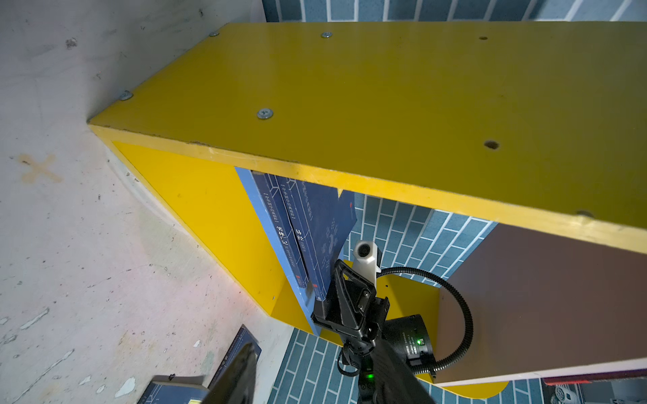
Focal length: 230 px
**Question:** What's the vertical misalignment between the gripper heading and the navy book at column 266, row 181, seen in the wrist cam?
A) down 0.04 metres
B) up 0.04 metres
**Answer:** B

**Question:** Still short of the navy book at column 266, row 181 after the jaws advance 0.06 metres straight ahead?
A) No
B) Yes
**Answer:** B

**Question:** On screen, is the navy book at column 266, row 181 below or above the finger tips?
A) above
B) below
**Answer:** A

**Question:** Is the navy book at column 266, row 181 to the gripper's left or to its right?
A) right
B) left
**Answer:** B

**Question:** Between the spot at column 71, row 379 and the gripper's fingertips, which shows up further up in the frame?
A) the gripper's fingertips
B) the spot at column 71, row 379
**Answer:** A

